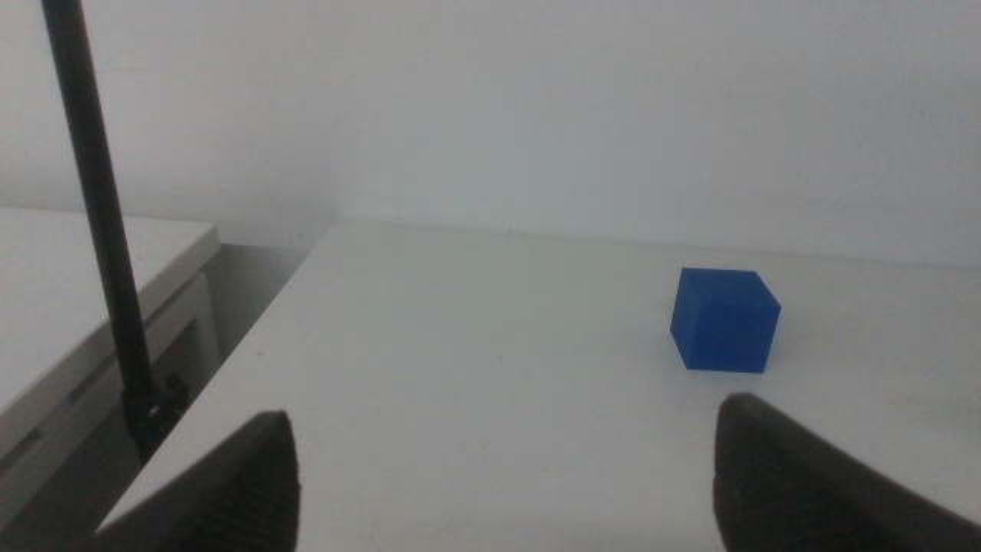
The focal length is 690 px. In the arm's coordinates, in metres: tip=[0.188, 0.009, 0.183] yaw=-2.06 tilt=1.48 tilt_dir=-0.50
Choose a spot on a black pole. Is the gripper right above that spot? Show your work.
Black pole: pixel (100, 230)
Going straight down, the gripper lands: below the picture
Offset right in the picture ≈ -0.243 m
Offset up in the picture ≈ 0.316 m
Picture right, in the arm's axes = (cos(yaw), sin(yaw)) = (cos(-2.06), sin(-2.06)) = (-0.470, -0.883)
Picture up, in the arm's axes = (-sin(yaw), cos(yaw)) = (0.883, -0.470)
Move = offset right × picture right + offset up × picture up = -0.243 × (-0.470, -0.883) + 0.316 × (0.883, -0.470) = (0.393, 0.066) m
Goal = tip + move = (0.188, 0.009) + (0.393, 0.066) = (0.581, 0.075) m
Distance to move = √(0.393² + 0.066²) = 0.399 m
Lined up (within 0.02 m)? 0.399 ≥ 0.02, so no
